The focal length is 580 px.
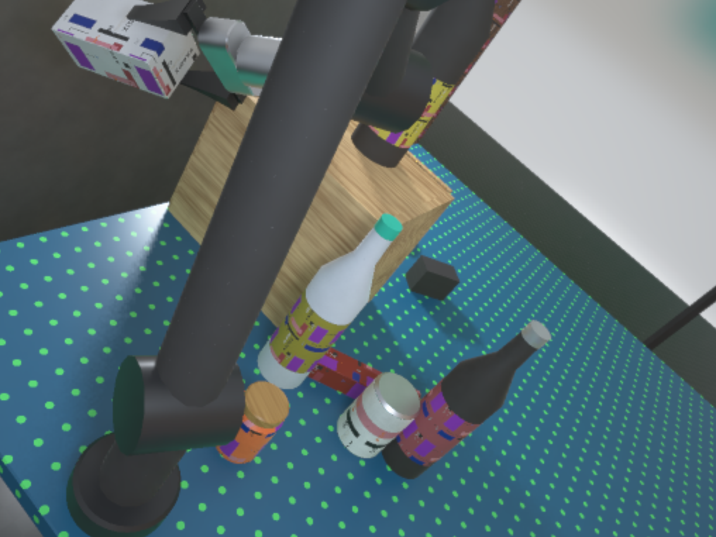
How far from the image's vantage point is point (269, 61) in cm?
56.8

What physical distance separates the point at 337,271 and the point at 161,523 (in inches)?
13.37

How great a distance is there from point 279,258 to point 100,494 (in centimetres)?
32.7

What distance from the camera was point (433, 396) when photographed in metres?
0.781

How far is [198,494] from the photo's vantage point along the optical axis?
25.82 inches

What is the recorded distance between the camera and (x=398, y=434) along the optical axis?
823 millimetres

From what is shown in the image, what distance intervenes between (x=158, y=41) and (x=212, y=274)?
35.2cm

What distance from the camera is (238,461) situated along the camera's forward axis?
69.9 cm

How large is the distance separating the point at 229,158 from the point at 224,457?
427 mm

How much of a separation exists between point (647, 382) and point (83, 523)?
53.52 inches

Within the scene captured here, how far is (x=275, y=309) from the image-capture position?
89.9 centimetres

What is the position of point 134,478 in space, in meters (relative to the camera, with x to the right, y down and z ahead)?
(-0.208, 0.195, 0.539)

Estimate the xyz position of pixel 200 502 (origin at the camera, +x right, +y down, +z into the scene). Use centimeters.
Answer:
(-17.7, 26.2, 65.1)

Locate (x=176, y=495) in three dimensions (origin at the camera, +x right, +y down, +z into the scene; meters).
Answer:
(-0.190, 0.237, 0.607)

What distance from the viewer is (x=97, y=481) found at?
57.2cm

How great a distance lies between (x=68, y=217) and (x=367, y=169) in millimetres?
908

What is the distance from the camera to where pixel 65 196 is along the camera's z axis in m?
1.335

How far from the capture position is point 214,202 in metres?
0.902
